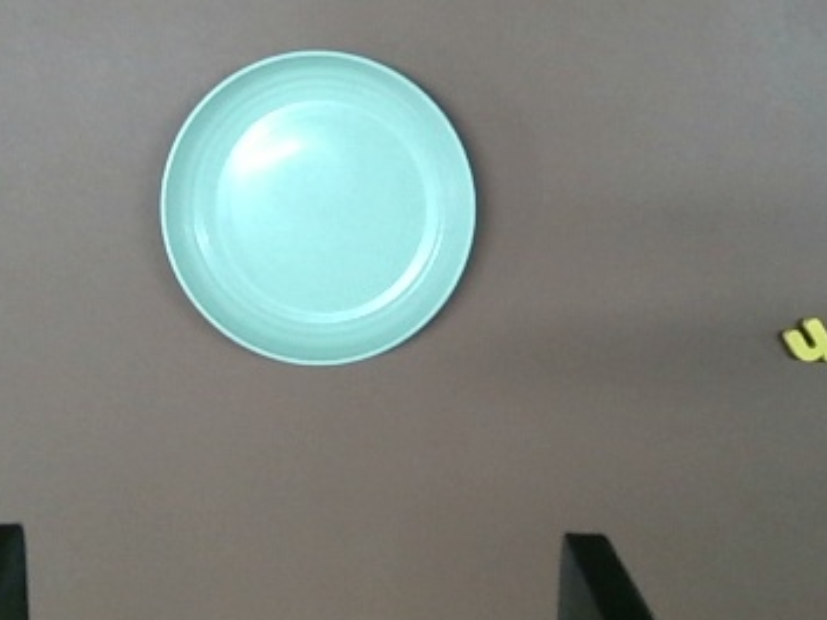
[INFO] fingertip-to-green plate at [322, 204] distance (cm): 43
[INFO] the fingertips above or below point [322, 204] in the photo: below
